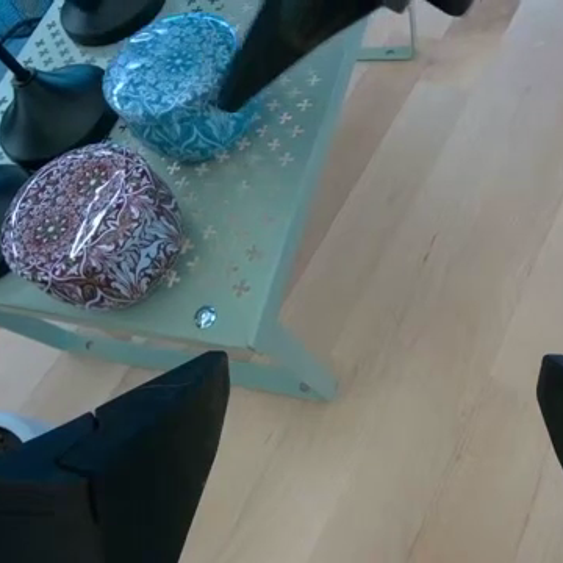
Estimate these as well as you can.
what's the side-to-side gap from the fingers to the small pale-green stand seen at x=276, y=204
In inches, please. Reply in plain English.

The side-to-side move that centers the gripper on the small pale-green stand seen at x=276, y=204 is 1.4 in to the left.

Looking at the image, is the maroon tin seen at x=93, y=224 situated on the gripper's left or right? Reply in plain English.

Aligning the TCP with the maroon tin seen at x=93, y=224 requires a shift to the left.

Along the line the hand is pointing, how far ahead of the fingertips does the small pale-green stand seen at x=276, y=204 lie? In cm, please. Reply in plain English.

The forward distance from the fingertips along the gripper's pointing direction to the small pale-green stand seen at x=276, y=204 is 12.1 cm.

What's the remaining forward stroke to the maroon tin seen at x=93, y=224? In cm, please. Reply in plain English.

The gripper's remaining advance to be level with the maroon tin seen at x=93, y=224 is 7.9 cm.

